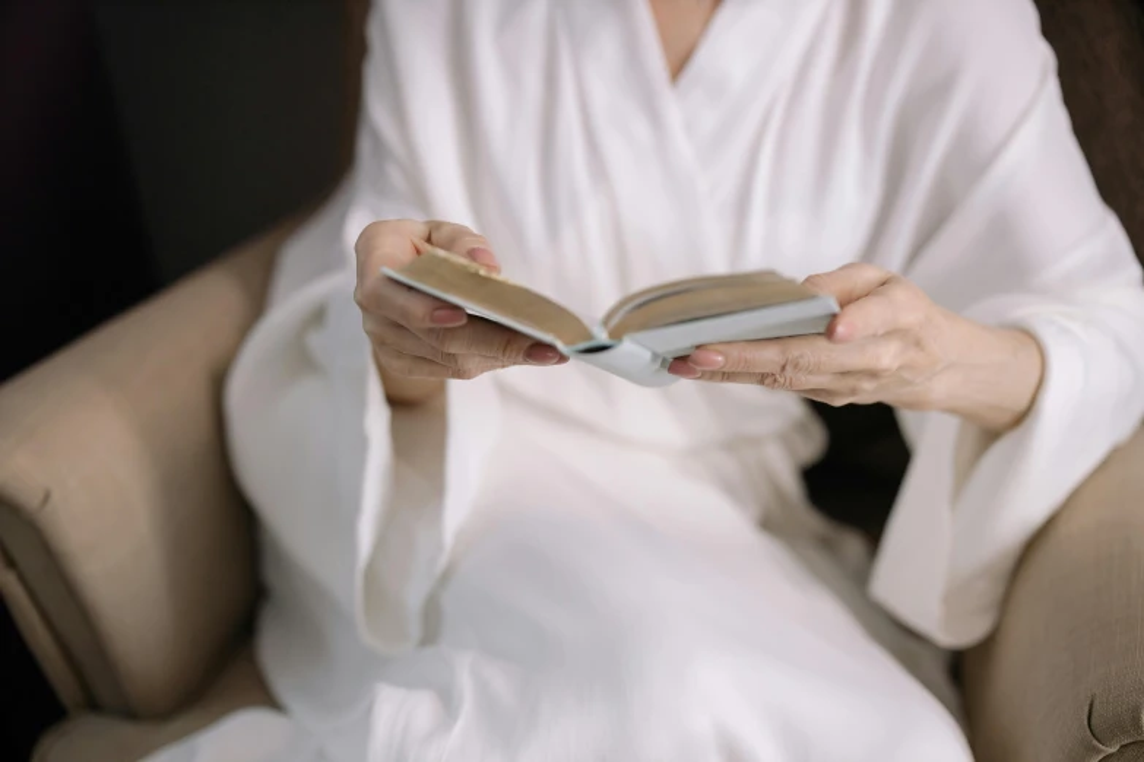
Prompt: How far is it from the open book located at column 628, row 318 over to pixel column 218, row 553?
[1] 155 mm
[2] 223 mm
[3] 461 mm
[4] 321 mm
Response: 3

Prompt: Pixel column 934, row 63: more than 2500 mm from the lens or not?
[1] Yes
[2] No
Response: 2

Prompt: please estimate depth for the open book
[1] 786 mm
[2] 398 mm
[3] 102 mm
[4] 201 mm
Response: 1

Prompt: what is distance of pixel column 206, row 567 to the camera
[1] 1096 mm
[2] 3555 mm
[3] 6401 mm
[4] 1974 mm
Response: 1

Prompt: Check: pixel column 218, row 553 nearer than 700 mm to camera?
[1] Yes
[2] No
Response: 2

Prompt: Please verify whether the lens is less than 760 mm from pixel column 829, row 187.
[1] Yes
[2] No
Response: 2

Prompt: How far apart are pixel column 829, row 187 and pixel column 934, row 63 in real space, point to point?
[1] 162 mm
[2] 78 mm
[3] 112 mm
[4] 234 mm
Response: 3

